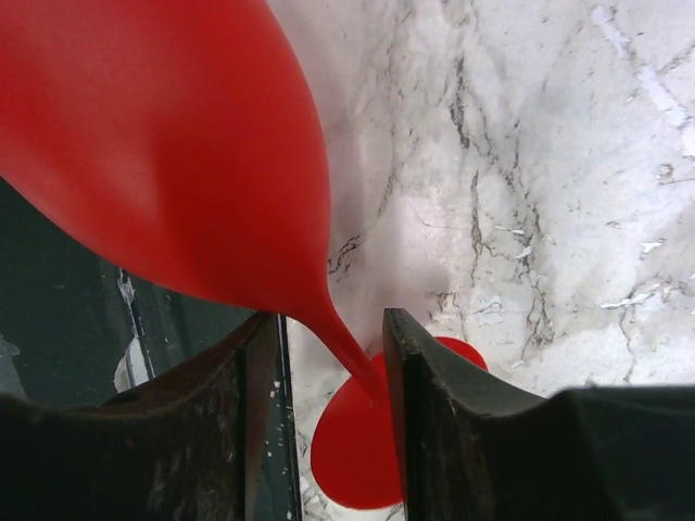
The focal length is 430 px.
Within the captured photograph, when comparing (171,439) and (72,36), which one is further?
(72,36)

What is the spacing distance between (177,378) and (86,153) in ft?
0.18

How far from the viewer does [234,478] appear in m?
0.10

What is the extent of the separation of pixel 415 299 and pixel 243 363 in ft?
0.31

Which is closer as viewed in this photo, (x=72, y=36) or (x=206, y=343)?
(x=72, y=36)

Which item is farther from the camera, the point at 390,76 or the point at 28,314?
the point at 28,314

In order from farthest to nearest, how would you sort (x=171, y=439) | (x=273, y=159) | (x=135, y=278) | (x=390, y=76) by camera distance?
1. (x=135, y=278)
2. (x=390, y=76)
3. (x=273, y=159)
4. (x=171, y=439)

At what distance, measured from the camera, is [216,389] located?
84 mm

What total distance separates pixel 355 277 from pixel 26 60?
0.12m

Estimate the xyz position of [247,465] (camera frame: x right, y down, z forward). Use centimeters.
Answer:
(-2.6, 5.2, 11.0)

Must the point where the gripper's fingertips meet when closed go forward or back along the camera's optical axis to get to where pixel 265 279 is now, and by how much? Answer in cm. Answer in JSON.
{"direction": "back", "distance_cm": 2.7}

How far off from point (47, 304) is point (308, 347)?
0.12 meters

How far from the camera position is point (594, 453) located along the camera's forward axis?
3.5cm

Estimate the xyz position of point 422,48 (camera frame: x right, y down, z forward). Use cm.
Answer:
(2.5, -7.2, 14.4)

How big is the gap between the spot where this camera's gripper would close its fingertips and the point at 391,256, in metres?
0.04

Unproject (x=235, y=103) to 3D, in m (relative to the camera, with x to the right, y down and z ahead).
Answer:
(-0.028, -0.039, 0.105)

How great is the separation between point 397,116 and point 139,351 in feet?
0.49

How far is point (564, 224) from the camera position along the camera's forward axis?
0.548ft

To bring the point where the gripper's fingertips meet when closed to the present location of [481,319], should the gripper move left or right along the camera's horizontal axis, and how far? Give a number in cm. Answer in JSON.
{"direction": "right", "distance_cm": 6.4}

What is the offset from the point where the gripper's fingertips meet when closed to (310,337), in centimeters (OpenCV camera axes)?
(-1.1, 1.5, 4.1)

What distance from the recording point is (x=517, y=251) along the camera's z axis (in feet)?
0.56

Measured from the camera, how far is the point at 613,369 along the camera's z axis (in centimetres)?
19.4

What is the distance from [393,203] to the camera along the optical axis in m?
0.17

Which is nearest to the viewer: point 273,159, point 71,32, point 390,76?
point 71,32

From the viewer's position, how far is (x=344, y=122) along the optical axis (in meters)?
0.15

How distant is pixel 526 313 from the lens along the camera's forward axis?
183 millimetres

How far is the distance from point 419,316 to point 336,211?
0.193 ft
